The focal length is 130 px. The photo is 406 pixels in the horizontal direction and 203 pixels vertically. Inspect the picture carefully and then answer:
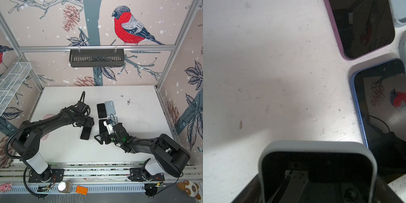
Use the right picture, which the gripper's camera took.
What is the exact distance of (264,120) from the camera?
0.460ft

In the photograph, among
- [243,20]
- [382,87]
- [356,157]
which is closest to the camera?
[356,157]

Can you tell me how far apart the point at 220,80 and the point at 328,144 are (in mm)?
115

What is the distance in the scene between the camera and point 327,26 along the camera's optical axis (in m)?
0.143

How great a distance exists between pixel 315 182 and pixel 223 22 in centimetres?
14.6

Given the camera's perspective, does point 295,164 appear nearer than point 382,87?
Yes

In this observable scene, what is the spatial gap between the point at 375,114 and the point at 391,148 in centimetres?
5.2

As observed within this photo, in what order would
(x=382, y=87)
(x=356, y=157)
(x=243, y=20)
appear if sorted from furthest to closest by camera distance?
(x=382, y=87) > (x=243, y=20) > (x=356, y=157)

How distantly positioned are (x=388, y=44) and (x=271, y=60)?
13.5 cm

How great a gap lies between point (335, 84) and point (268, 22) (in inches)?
3.53

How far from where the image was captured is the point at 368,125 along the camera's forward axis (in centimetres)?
15.2

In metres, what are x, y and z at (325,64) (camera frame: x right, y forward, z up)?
(0.024, 0.146, 0.038)

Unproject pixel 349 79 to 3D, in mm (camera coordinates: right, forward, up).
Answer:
(53, 152, 24)

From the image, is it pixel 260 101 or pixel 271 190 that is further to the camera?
pixel 260 101

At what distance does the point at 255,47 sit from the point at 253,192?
0.374ft

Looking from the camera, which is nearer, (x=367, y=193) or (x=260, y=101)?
(x=367, y=193)

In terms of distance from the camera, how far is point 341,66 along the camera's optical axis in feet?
0.488

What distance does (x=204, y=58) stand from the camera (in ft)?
0.419

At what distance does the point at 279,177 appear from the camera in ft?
0.270

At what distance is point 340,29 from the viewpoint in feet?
0.453

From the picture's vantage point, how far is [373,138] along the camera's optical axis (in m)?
0.155

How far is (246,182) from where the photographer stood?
14.1 centimetres

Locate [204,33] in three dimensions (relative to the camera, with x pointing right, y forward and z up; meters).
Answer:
(-0.087, 0.126, 0.056)
